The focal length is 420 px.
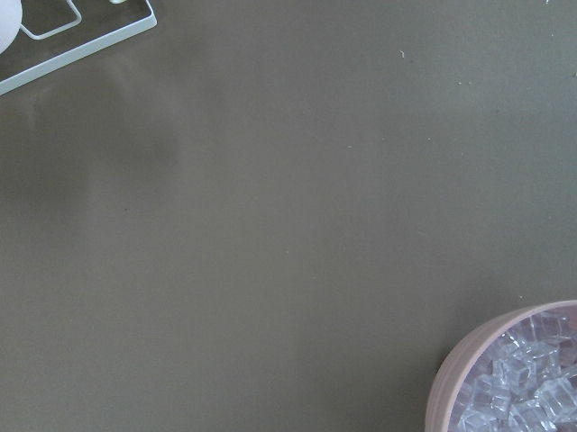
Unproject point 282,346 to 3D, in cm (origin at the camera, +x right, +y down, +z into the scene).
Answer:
(-0.5, 10.5, 34.2)

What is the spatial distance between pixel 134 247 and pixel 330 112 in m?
0.20

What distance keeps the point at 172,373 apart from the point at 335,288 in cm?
14.7

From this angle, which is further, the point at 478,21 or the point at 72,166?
the point at 478,21

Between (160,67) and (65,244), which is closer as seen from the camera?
(65,244)

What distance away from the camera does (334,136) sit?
1.217 feet

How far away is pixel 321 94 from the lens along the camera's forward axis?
0.38 metres

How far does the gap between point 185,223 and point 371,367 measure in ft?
0.64

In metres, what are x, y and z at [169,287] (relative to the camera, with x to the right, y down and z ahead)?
(-0.096, 0.056, 0.339)

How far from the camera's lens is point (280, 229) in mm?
355

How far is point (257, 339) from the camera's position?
0.34 meters

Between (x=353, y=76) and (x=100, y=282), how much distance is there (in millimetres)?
280

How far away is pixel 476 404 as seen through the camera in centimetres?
29.2

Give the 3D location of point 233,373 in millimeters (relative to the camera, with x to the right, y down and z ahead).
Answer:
(-45, 124, 335)

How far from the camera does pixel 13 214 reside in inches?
13.19

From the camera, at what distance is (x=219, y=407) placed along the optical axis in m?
0.33

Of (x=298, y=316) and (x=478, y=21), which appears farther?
(x=478, y=21)

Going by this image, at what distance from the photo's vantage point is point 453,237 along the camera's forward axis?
1.211 feet

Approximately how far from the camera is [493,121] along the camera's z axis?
38.9 cm

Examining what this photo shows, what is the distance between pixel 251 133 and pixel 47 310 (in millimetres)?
218

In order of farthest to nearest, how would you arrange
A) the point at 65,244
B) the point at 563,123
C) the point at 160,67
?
the point at 563,123 > the point at 160,67 > the point at 65,244

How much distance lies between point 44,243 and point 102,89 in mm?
137

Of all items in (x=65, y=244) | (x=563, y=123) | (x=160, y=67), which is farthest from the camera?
(x=563, y=123)
